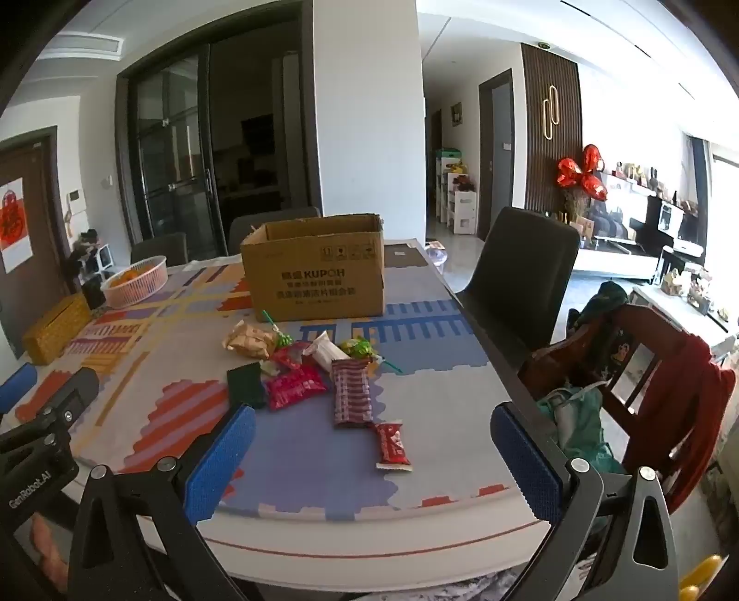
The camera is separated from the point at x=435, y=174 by 3.92 meters.
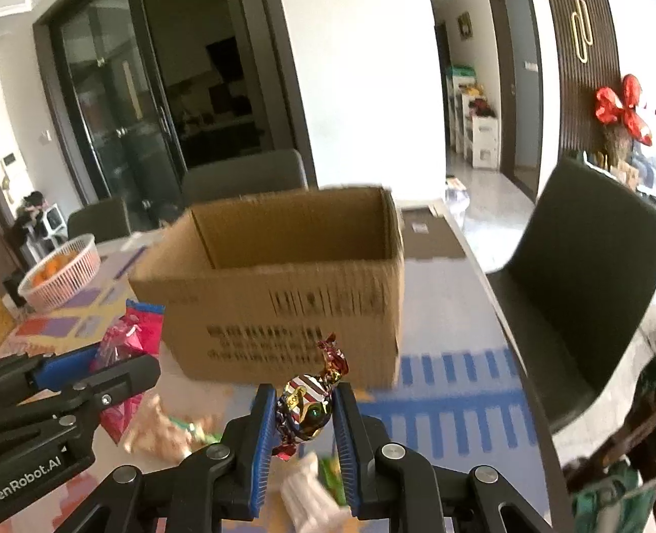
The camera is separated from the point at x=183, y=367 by 0.30 meters.
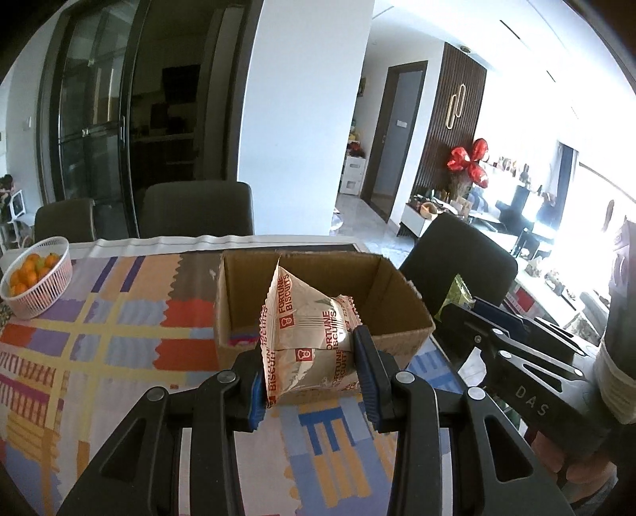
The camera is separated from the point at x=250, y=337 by 0.36 meters.
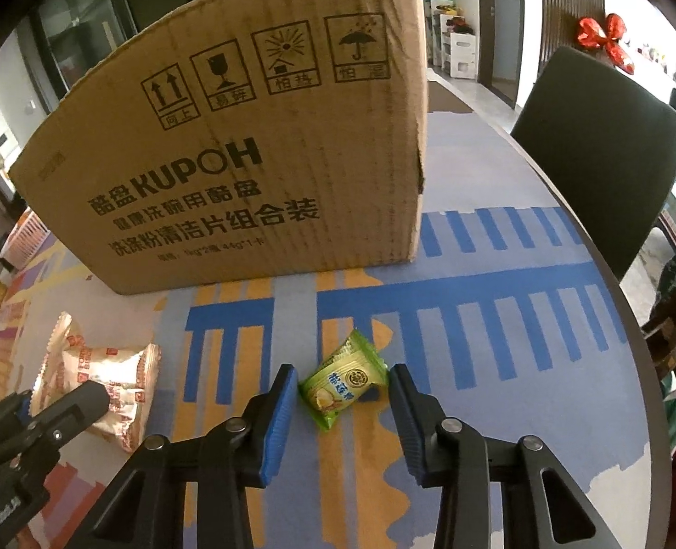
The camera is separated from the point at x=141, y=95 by 0.07 meters.
